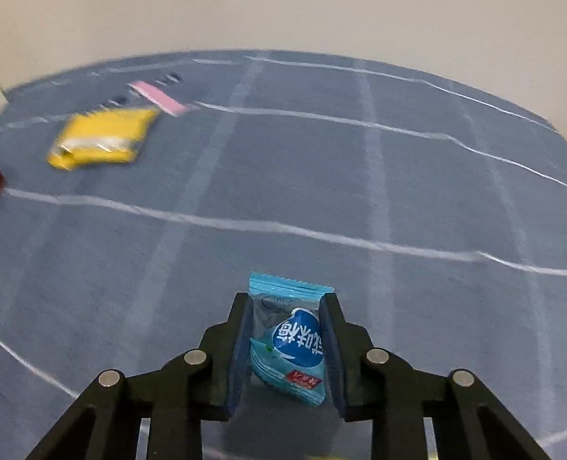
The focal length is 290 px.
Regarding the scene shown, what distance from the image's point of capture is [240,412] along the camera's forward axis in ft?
0.385

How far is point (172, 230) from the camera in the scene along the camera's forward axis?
178mm

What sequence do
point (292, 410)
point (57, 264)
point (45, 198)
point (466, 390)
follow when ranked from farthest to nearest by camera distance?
1. point (45, 198)
2. point (57, 264)
3. point (292, 410)
4. point (466, 390)

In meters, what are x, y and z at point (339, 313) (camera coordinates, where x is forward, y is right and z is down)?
(0.109, 0.022, 0.032)

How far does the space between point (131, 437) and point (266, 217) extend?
0.479ft

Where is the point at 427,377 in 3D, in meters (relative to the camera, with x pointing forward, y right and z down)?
(0.072, 0.043, 0.044)

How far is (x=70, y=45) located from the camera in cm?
35.0

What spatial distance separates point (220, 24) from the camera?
13.03 inches

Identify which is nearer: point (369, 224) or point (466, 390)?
point (466, 390)

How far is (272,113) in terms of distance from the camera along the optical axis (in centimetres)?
25.3

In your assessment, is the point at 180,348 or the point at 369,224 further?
the point at 369,224

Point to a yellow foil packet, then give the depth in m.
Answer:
[102,139], 0.206 m

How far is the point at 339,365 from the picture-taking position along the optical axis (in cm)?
8.2

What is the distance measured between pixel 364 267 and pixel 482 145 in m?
0.209

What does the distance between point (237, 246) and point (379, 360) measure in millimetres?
113

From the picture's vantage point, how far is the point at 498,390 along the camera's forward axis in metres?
0.114

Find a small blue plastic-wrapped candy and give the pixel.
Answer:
(291, 344)

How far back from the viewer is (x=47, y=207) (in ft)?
0.627

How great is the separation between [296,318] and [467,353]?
4.15 inches
